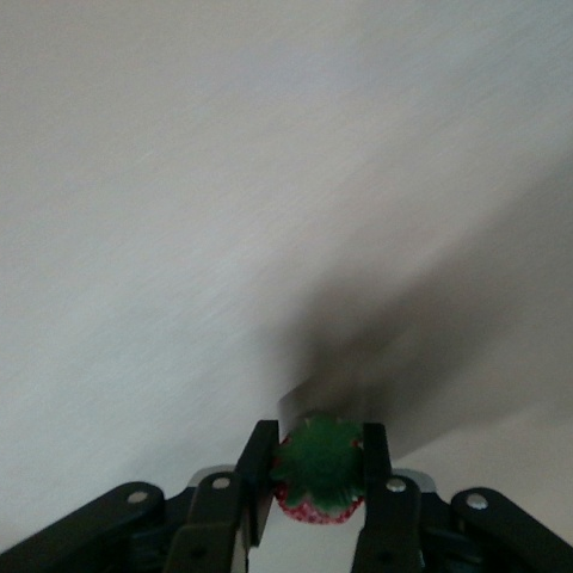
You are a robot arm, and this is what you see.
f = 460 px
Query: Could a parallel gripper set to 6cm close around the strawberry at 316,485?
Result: yes
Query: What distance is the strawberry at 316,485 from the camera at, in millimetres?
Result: 126mm
